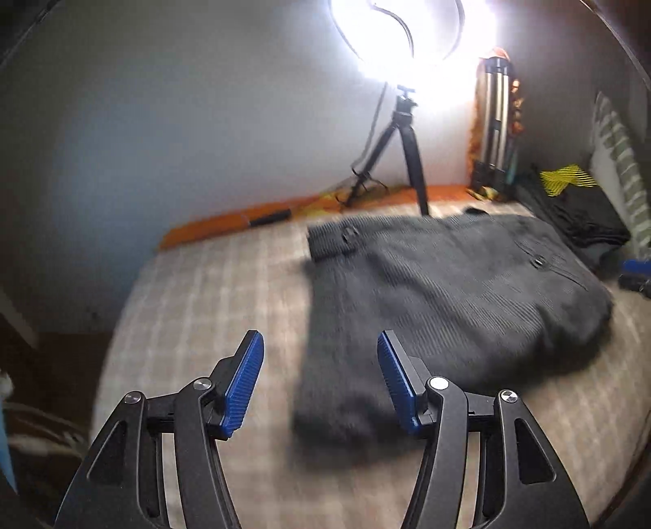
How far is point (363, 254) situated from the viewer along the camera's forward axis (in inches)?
10.47

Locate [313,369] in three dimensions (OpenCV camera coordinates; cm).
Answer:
(-0.6, 7.6, 17.9)

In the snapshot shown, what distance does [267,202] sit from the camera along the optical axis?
42.7cm

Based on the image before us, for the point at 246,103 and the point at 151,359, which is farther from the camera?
the point at 246,103

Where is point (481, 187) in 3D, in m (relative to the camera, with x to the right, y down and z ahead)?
(0.318, -0.164, 0.402)

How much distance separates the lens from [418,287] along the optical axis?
22.4cm

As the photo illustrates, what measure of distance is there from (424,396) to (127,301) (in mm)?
388

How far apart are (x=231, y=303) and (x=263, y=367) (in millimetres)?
92

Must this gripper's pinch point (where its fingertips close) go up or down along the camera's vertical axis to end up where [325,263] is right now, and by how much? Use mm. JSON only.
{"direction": "up", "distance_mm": 42}

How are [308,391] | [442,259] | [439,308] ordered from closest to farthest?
[308,391], [439,308], [442,259]

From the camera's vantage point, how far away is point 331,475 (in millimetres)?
138

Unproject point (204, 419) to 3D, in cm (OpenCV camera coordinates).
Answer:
(-3.6, 4.6, 6.0)

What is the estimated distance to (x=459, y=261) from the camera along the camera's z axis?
25.1 centimetres

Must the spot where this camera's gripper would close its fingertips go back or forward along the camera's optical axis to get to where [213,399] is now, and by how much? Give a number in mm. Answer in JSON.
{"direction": "back", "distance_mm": 59}

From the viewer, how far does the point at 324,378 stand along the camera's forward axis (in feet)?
0.557

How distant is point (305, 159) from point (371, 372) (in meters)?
0.339

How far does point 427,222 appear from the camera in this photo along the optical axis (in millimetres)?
293

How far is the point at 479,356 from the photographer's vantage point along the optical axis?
15.2 centimetres

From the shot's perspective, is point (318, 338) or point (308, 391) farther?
point (318, 338)

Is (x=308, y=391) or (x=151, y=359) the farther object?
(x=151, y=359)

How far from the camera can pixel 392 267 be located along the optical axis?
246mm

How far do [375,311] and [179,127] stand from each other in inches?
15.54

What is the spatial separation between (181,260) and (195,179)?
5.77 inches

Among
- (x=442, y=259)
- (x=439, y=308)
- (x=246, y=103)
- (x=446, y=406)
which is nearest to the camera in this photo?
(x=446, y=406)

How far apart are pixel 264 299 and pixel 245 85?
31.2 centimetres

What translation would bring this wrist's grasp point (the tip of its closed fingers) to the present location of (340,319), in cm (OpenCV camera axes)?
(1.7, 1.0, 9.3)

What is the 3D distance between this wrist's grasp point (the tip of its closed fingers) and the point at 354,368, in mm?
64
